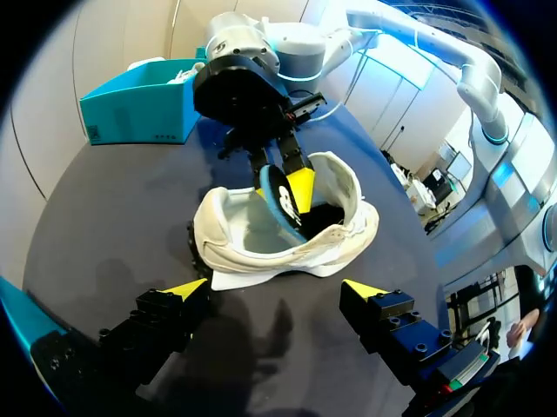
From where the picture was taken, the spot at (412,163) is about 220.6cm away.
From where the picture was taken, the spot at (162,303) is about 6.2cm away.
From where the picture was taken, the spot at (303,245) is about 16.4cm away.
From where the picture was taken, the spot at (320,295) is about 23.5cm away.
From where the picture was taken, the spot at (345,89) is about 164.4cm away.
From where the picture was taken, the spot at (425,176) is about 213.3cm away.
